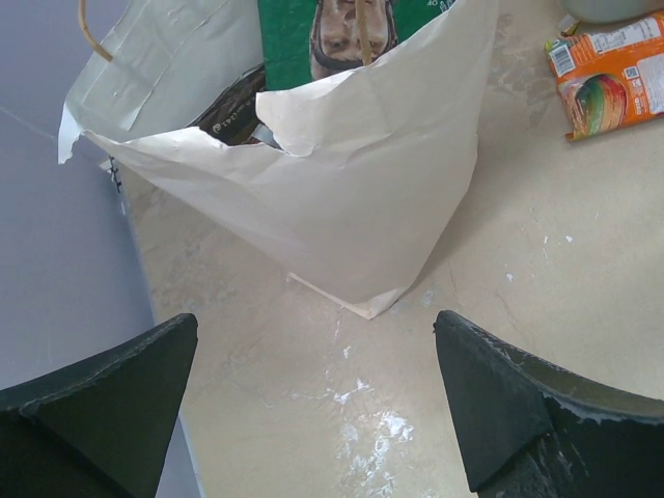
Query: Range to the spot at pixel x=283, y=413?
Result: ~450 mm
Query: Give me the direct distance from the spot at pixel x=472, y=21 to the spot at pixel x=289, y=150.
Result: ~114 mm
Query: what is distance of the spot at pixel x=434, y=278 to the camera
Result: ~445 mm
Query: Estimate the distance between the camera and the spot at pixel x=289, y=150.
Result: ~230 mm
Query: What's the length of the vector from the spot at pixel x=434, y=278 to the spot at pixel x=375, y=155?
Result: ~237 mm
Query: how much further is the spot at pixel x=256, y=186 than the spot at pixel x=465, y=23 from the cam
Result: ~57 mm
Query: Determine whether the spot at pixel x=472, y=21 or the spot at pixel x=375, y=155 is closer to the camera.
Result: The spot at pixel x=472, y=21
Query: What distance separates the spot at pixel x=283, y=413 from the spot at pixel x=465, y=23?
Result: ~407 mm
